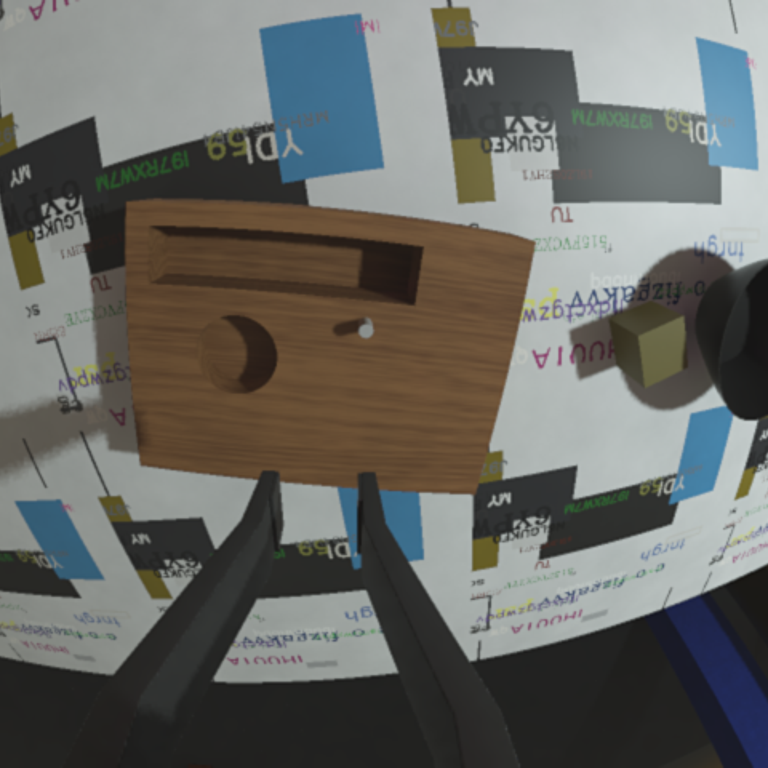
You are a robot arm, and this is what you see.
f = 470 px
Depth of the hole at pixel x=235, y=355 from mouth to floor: 0.020 metres
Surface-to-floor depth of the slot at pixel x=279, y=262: 0.032 metres
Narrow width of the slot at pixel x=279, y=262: 0.032 metres
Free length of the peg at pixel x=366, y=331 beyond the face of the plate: 0.013 metres
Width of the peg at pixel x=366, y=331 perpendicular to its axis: 0.007 metres
